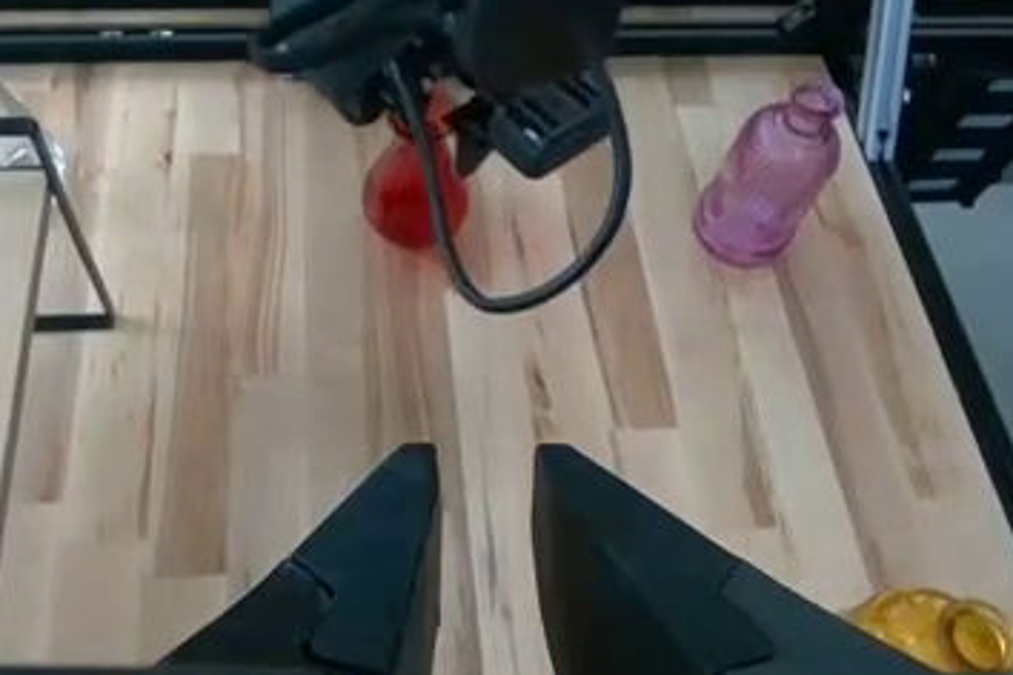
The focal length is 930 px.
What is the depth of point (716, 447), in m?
0.551
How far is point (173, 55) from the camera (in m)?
0.678
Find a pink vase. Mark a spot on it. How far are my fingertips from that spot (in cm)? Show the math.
Where the fingertips would meet: pixel (498, 488), depth ≈ 11.0 cm
Pink vase: pixel (759, 198), depth ≈ 57.5 cm
Forward = object depth - fingertip depth = 57.5 - 11.0 = 46.5 cm
Right of the fingertips ≈ 20.6 cm
Down from the fingertips ≈ -9.8 cm
Straight-line distance = √(forward² + right² + down²) = √(46.5² + 20.6² + (-9.8)²) = 51.8 cm
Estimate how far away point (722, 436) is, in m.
0.554
